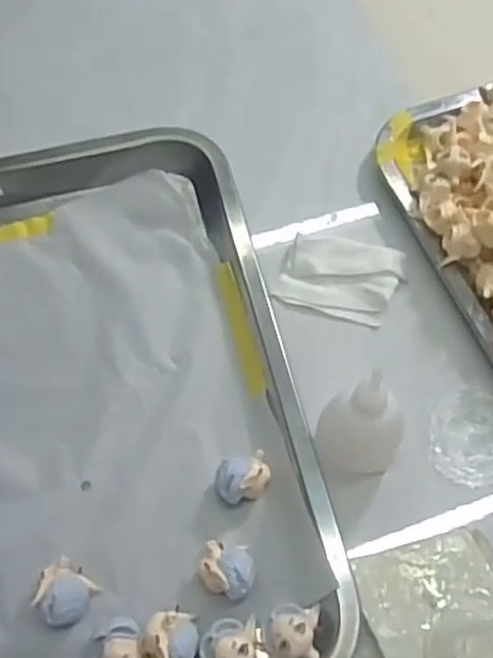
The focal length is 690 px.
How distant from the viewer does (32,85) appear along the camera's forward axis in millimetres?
526

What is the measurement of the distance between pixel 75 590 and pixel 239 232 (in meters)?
0.22

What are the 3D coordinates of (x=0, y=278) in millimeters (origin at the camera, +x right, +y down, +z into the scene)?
(-149, -30, 432)

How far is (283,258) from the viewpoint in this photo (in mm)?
435

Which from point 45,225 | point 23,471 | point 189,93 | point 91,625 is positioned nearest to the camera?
point 91,625

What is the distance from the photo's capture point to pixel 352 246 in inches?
16.59

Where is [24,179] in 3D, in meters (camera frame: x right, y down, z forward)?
(-0.143, -0.097, 0.464)

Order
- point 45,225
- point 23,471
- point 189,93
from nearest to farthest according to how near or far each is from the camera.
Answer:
point 23,471, point 45,225, point 189,93

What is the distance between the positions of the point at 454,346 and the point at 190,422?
16.0 centimetres

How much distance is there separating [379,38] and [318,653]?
433 millimetres

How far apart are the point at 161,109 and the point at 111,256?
0.14 metres

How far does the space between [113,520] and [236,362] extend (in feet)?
0.36

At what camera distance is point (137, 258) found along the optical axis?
0.43 m

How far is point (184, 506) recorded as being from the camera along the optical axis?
0.36 metres

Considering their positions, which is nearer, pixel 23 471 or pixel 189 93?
pixel 23 471

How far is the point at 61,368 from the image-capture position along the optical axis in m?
0.40

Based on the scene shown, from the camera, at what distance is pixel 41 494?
0.36 meters

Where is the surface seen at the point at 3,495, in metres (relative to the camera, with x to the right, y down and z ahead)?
(-0.126, 0.087, 0.365)

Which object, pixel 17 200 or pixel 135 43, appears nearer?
pixel 17 200

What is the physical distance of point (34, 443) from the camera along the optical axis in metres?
0.38

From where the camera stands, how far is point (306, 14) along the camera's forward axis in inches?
20.82

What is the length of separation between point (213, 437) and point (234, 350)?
2.11 inches
